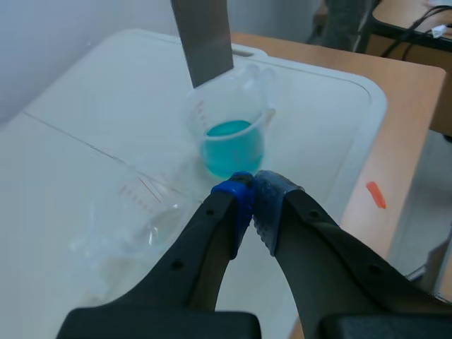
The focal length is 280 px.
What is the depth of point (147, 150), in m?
0.39
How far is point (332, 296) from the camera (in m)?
0.07
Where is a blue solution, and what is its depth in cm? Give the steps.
Location: (237, 153)
Edges: (201, 154), (263, 142)
Span in pixels = √((263 − 201)² + (154 − 142)²) = 63 px
Real span ≈ 7.3 cm
Depth = focal length × real span ÷ span in pixels = 280 × 7.3 ÷ 63 = 32.4 cm
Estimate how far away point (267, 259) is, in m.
0.28
